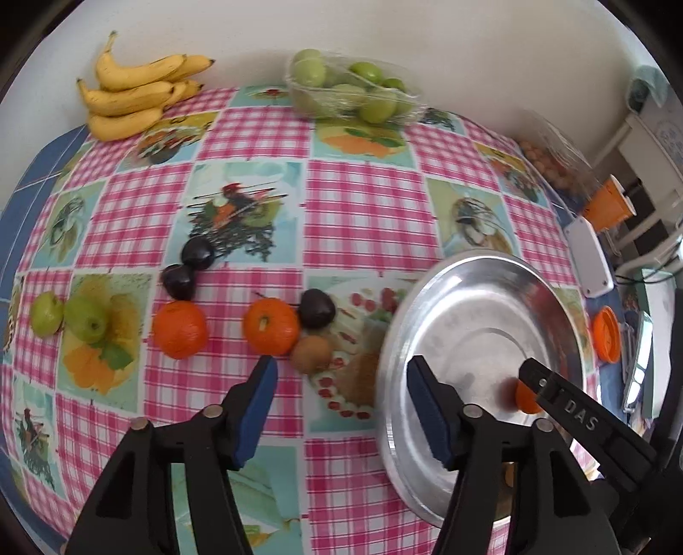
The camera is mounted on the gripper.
the depth at the kiwi at (312, 354)?
(A) 15.8 cm
(B) 6.6 cm
(C) 24.3 cm
(D) 10.2 cm
A
Order the surface at (445, 213) and the surface at (249, 258) by distance to the camera: which is closest?
(A) the surface at (445, 213)
(B) the surface at (249, 258)
B
Tell me the distance between the kiwi at (312, 354) and the surface at (249, 258).
(A) 9.4 cm
(B) 5.5 cm
(C) 1.9 cm
(D) 3.2 cm
A
Depth check: is the surface at (191, 303) in front of the surface at (554, 342) from the camera's point of view?
(A) Yes
(B) No
A
